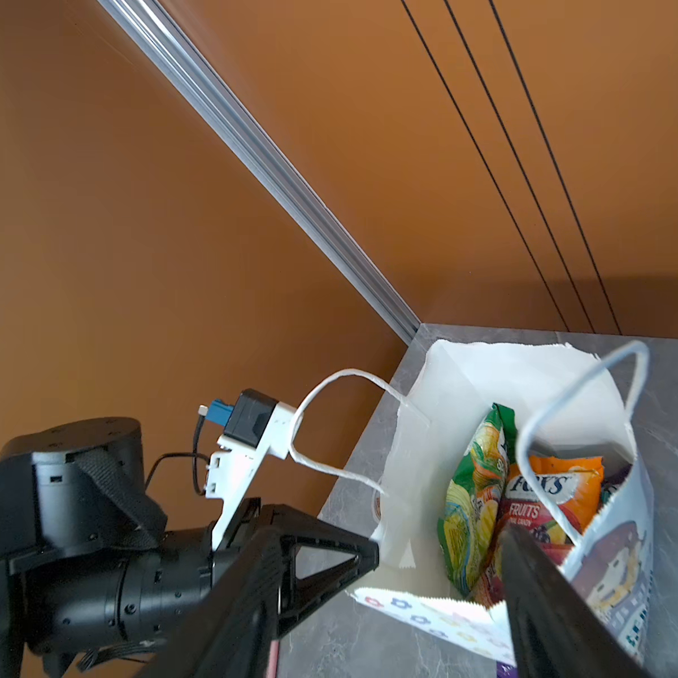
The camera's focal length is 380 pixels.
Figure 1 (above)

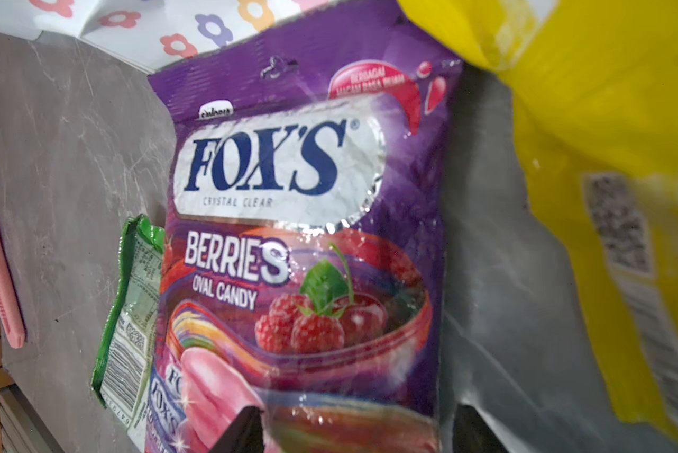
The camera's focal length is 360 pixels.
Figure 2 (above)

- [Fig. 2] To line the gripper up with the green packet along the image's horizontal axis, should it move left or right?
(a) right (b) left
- (b)
